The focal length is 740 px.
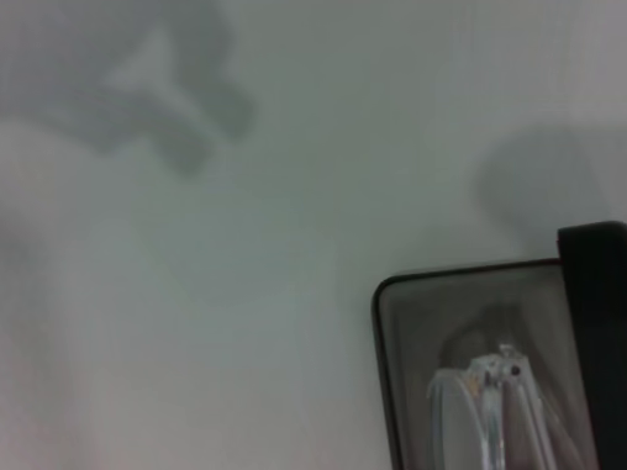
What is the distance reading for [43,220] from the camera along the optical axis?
249 millimetres

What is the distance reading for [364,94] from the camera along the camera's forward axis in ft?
0.86

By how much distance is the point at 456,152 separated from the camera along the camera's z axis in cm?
25.9

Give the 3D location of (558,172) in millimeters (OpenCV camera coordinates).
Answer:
(84, -22, 258)

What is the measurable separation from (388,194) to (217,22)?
86 mm

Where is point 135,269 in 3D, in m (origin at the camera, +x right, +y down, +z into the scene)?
(-0.059, 0.011, 0.246)

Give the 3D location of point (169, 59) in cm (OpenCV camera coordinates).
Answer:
(-5.1, -6.2, 26.2)

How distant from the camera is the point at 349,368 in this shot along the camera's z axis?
0.24 metres

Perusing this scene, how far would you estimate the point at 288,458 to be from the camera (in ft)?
0.78

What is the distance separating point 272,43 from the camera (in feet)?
0.87

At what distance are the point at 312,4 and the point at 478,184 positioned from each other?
87mm

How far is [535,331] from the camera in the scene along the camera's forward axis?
23.9 centimetres

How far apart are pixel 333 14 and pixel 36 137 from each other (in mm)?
112

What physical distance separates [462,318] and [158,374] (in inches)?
3.89

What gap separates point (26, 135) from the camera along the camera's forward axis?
0.834 ft

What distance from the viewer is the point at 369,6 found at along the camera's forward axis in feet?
0.88

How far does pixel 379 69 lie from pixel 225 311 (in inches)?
3.95

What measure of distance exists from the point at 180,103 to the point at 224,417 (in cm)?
10.7
